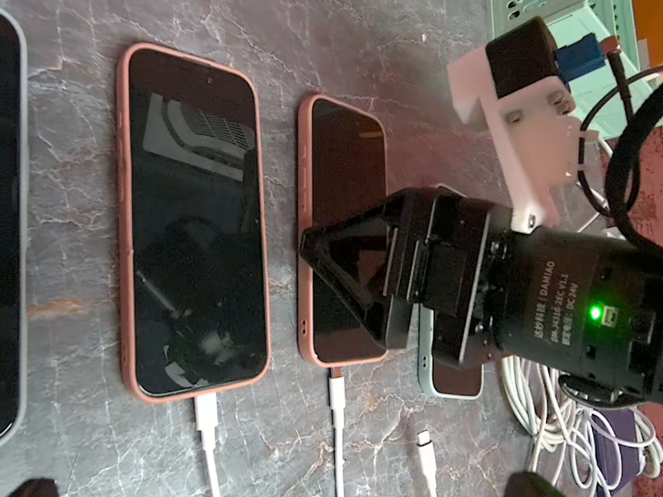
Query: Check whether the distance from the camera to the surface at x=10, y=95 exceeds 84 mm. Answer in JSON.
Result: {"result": true}
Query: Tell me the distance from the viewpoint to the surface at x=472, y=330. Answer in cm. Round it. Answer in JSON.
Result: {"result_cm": 20}
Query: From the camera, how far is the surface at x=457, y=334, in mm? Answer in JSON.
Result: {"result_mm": 200}
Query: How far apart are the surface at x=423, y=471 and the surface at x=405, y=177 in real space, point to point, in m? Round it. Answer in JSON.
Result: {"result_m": 0.19}
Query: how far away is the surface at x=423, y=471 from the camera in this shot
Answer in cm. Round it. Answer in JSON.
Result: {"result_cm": 32}
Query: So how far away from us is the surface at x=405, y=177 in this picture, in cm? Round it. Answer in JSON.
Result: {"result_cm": 36}
